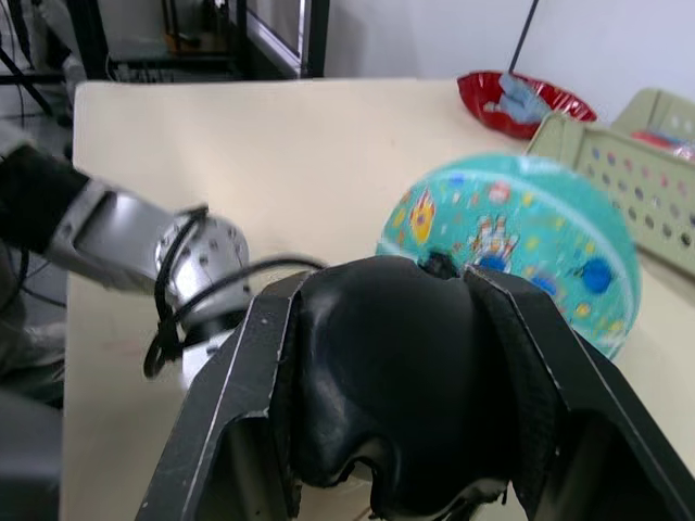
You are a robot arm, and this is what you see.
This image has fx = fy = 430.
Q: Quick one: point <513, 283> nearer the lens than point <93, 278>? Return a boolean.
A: true
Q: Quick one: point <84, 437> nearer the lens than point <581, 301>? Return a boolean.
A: false
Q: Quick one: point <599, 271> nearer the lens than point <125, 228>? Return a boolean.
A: true
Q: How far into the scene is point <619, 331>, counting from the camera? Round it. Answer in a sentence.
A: Point <619, 331> has a depth from the camera of 0.24 m.
